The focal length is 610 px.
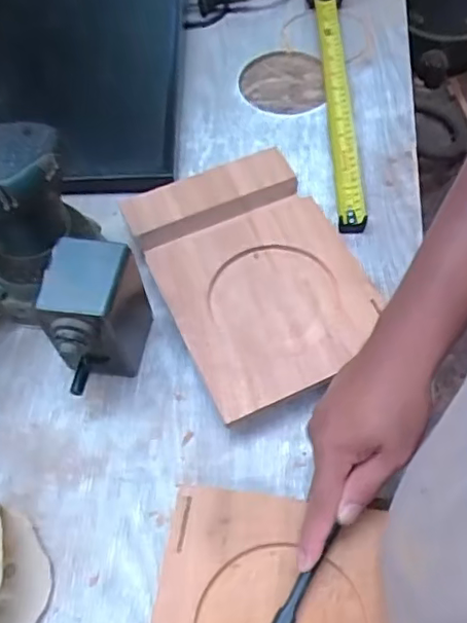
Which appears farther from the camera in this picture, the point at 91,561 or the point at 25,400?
the point at 25,400

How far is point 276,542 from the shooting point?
423mm

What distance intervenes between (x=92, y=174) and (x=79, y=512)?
339 millimetres

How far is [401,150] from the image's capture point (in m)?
0.659

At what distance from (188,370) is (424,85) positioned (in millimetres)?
1853

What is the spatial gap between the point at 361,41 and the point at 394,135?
0.551 feet

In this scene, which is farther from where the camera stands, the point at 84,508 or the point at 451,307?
the point at 84,508

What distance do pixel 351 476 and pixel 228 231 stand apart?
0.269 meters

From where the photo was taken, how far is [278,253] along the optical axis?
0.553 meters

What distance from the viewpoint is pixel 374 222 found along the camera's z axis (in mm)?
601

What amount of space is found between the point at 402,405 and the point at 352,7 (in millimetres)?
604

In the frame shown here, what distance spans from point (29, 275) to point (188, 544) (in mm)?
260

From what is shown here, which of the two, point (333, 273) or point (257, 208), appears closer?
point (333, 273)

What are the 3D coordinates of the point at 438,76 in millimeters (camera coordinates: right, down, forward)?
(688, -785, 2018)

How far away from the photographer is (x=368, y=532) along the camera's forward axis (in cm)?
41.5

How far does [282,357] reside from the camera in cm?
50.2

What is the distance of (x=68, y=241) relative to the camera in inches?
18.75

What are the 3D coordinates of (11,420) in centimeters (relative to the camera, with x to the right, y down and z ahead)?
(-18.3, 9.2, 51.7)

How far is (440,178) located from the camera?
1755 mm

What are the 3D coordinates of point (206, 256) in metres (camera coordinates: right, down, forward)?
(-0.023, -0.049, 0.547)

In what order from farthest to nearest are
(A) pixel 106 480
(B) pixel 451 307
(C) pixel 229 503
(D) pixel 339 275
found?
(D) pixel 339 275 > (A) pixel 106 480 > (C) pixel 229 503 > (B) pixel 451 307

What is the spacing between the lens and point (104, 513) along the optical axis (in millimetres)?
474

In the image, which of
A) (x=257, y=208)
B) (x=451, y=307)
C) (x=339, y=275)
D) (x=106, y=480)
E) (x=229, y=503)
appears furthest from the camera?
(x=257, y=208)
